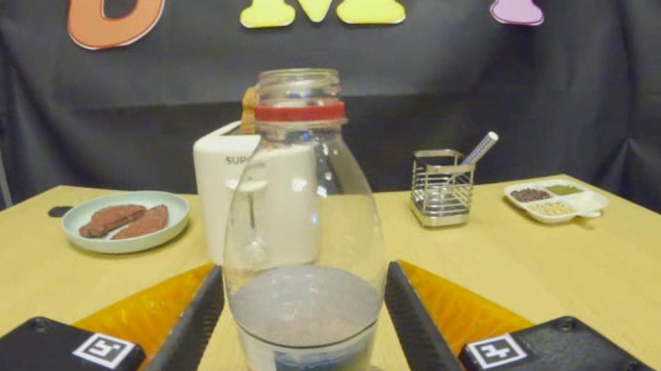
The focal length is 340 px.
I'd like the distance from the camera to the point at (29,77).
0.569 meters

What is the distance between the camera and the point at (536,228)?
0.385 meters

Which is nearer in depth, the point at (245,158) or the point at (153,189)?
the point at (245,158)

Looking at this photo, is the point at (579,74) or the point at (142,276) farther from where the picture was taken?
the point at (579,74)

